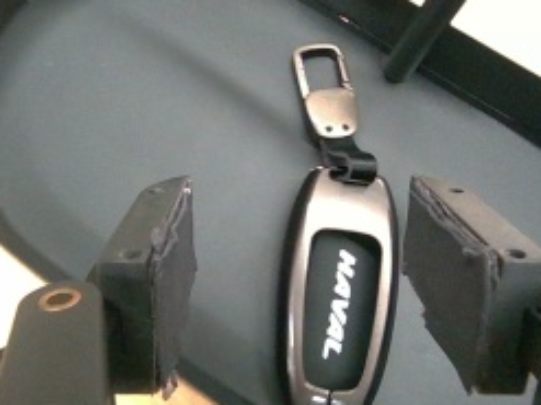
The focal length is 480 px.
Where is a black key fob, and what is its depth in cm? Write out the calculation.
Position in the image: (340, 257)
Edges: (286, 291), (392, 306)
Size in pixels = √((392 − 286)² + (306 − 291)²) = 107 px
Actual size ≈ 3.6 cm
Depth = focal length × actual size ÷ size in pixels = 480 × 3.6 ÷ 107 = 16.1 cm
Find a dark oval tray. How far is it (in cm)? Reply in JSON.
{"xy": [114, 86], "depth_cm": 19.8}
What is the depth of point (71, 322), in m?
0.064
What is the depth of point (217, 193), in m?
0.189
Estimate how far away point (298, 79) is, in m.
0.197
